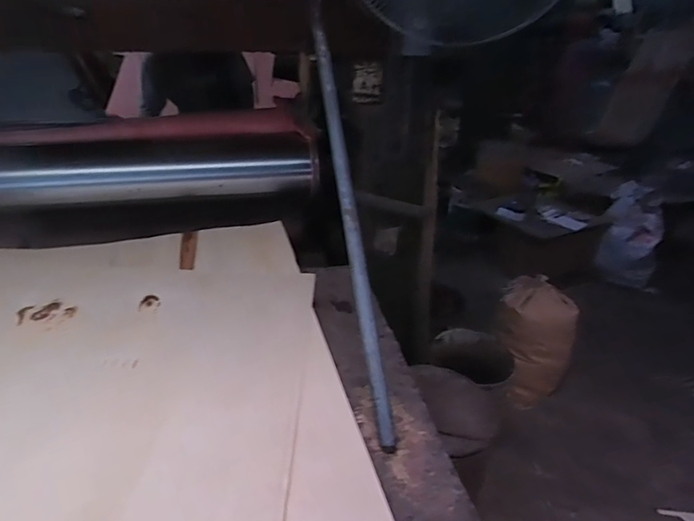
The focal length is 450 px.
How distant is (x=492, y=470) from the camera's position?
5.768 feet

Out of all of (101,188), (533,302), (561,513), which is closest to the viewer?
(101,188)

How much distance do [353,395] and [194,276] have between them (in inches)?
19.78

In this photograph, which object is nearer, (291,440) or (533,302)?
(291,440)

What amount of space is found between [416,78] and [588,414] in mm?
1724

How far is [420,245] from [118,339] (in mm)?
850

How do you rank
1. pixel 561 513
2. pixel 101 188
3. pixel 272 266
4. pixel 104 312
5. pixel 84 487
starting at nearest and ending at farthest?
pixel 84 487 → pixel 104 312 → pixel 272 266 → pixel 101 188 → pixel 561 513

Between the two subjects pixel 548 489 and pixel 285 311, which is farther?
pixel 548 489

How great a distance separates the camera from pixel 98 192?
1.382 m

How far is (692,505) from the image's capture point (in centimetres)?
169.9

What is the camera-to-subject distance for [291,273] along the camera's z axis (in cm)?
116.4

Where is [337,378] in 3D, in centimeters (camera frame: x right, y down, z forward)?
(-2.0, 22.5, 87.1)

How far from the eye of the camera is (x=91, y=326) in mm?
960

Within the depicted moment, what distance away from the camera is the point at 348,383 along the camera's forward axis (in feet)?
3.290

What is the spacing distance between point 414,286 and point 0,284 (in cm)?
111.4

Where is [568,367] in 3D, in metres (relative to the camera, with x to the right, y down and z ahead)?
(0.993, 0.481, 2.121)

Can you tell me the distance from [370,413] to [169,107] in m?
2.070

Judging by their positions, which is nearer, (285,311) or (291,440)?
(291,440)

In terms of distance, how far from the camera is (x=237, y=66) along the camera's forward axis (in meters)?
2.205

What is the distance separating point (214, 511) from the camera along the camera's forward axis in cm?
65.4

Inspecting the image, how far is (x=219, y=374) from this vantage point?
34.56 inches

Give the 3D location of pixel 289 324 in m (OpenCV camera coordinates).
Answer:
(-0.129, 0.142, 1.003)

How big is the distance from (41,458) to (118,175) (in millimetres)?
923
